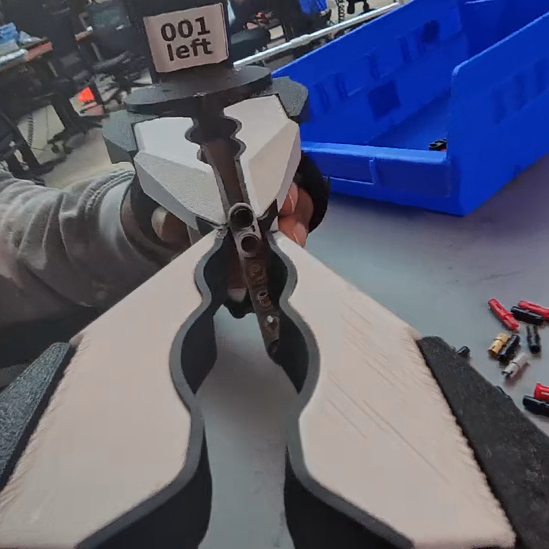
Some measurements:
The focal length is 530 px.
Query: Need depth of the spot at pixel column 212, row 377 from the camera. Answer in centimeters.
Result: 31.3 centimeters
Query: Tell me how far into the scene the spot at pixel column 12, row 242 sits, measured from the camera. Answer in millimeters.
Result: 385 millimeters
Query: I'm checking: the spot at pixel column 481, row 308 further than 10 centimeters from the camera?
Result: yes
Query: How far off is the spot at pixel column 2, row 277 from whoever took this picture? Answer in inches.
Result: 15.6 inches
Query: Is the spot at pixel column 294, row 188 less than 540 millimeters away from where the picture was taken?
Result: yes
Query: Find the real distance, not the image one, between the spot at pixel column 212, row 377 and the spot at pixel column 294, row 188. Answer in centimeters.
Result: 12.7 centimeters
